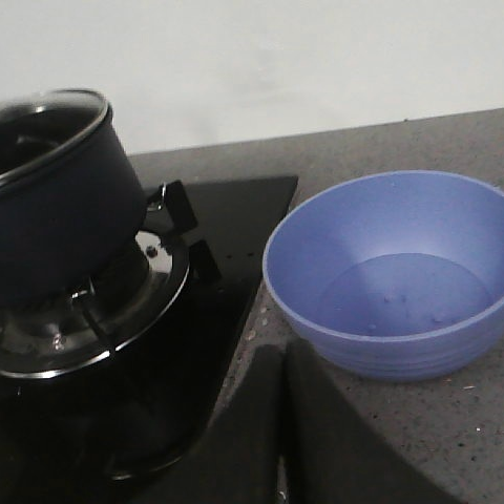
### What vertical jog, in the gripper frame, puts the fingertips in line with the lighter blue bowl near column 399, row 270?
down 71mm

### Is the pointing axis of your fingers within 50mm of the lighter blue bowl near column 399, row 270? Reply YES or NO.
NO

